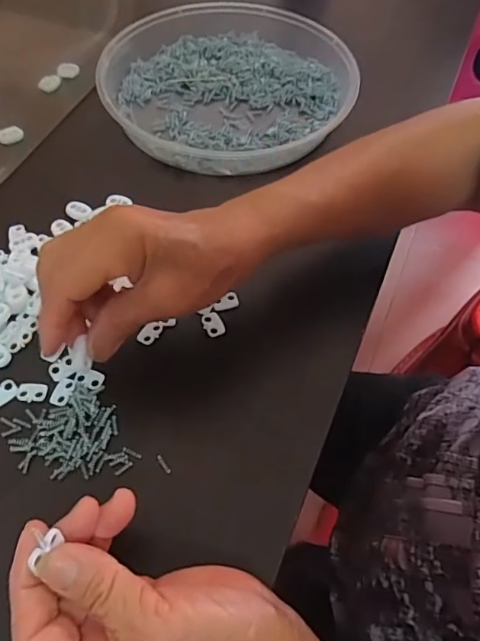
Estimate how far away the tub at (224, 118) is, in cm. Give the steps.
Opposite edges: (95, 85), (360, 85)
Actual size ≈ 24.8 cm
Size in pixels = 360 - 95 = 265 px
Focal length ≈ 510 px
Distance = focal length × actual size / size in pixels = 510 × 24.8 / 265 = 47.7 cm
